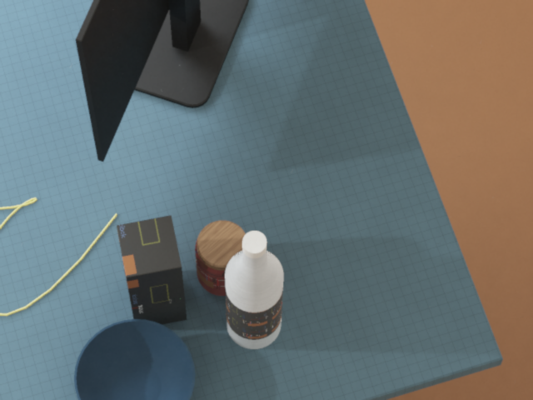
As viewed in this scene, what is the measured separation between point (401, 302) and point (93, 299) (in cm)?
43.1

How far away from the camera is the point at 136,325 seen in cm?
239.3

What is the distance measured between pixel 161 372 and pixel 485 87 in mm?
1226

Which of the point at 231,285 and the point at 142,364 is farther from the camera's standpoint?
the point at 142,364

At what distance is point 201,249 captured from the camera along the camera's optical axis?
2368 mm

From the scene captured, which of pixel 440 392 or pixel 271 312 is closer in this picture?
pixel 271 312

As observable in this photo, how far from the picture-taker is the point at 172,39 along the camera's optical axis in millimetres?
2582

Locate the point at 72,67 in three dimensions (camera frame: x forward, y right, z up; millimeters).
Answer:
(2600, -288, 197)

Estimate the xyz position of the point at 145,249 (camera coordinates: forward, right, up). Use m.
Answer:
(2.267, -0.156, -0.064)

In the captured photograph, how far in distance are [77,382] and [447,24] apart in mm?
1388

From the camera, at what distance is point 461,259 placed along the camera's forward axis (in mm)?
2484

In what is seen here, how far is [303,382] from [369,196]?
29.6 centimetres

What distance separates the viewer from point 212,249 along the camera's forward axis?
236.8cm

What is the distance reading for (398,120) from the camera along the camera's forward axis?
2.57 m

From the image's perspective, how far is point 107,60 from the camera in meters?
2.25

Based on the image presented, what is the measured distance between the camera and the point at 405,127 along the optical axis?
8.418 ft

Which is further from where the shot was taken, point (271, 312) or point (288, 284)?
point (288, 284)
